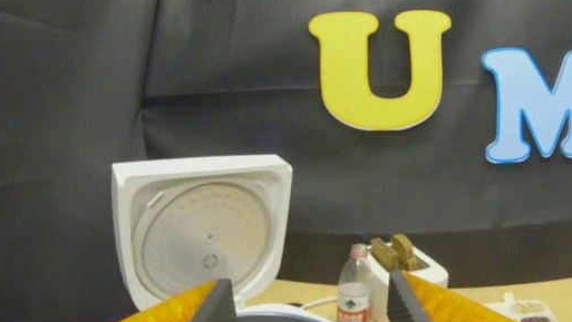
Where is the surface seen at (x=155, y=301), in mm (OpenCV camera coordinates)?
(-198, 244, 476)

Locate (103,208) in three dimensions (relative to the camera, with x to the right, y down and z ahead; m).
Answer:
(-0.518, 0.165, 0.911)

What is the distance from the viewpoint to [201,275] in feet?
1.725

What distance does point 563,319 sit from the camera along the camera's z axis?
56.4 cm

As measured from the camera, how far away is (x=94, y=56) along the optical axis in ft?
2.835

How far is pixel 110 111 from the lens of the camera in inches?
37.40

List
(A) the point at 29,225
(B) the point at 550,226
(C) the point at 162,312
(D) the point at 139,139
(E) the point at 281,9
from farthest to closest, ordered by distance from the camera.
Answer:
(D) the point at 139,139 > (E) the point at 281,9 > (B) the point at 550,226 > (A) the point at 29,225 > (C) the point at 162,312

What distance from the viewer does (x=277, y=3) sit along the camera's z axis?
964 mm

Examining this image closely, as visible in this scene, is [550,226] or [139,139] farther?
[139,139]

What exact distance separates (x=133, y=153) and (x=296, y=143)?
523 mm

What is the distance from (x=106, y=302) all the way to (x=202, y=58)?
883mm

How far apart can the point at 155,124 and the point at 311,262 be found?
2.181 ft

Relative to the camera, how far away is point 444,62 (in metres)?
0.818

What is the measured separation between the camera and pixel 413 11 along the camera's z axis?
82.9 centimetres

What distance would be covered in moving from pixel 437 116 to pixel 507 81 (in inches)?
8.72

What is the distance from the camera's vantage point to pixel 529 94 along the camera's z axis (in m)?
0.746

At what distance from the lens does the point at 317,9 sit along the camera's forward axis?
92.5cm

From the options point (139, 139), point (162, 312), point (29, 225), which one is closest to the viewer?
point (162, 312)

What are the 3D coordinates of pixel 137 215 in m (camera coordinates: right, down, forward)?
(-0.188, 0.082, 0.420)

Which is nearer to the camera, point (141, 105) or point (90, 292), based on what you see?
point (90, 292)

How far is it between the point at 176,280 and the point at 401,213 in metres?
0.589

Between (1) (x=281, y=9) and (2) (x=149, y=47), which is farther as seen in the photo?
(2) (x=149, y=47)

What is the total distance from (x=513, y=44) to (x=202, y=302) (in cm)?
97.6
